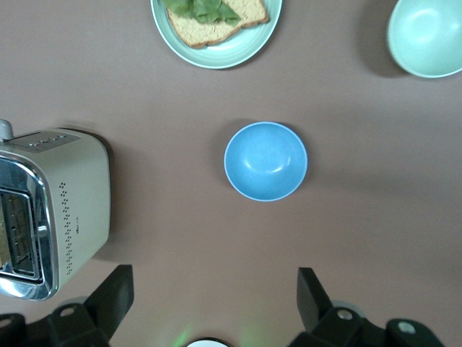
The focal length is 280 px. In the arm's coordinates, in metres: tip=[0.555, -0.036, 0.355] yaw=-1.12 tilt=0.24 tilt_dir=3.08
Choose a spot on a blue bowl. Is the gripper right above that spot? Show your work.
Blue bowl: pixel (265, 155)
Where the gripper would land: (251, 152)
Error right in the picture ≈ 0.026 m
Error up in the picture ≈ -0.005 m
Picture right, in the arm's axes = (cos(yaw), sin(yaw)) = (cos(-1.12), sin(-1.12)) = (0.436, -0.900)
Picture up, in the arm's axes = (-sin(yaw), cos(yaw)) = (0.900, 0.436)
Move = error right · picture right + error up · picture up = 0.026 · (0.436, -0.900) + (-0.005) · (0.900, 0.436) = (0.007, -0.026) m
New position = tip + move = (0.555, -0.036) + (0.007, -0.026) = (0.562, -0.062) m
Length of the move = √(0.007² + (-0.026)²) = 0.027 m
Lined up (within 0.02 m)? 0.027 ≥ 0.02, so no
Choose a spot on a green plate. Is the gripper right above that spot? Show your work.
Green plate: pixel (242, 45)
Where the gripper would land: (251, 152)
Error right in the picture ≈ -0.012 m
Error up in the picture ≈ 0.176 m
Picture right, in the arm's axes = (cos(yaw), sin(yaw)) = (cos(-1.12), sin(-1.12)) = (0.436, -0.900)
Picture up, in the arm's axes = (-sin(yaw), cos(yaw)) = (0.900, 0.436)
Move = error right · picture right + error up · picture up = -0.012 · (0.436, -0.900) + 0.176 · (0.900, 0.436) = (0.153, 0.088) m
New position = tip + move = (0.555, -0.036) + (0.153, 0.088) = (0.708, 0.052) m
Length of the move = √(0.153² + 0.088²) = 0.177 m
Lined up (within 0.02 m)? 0.177 ≥ 0.02, so no
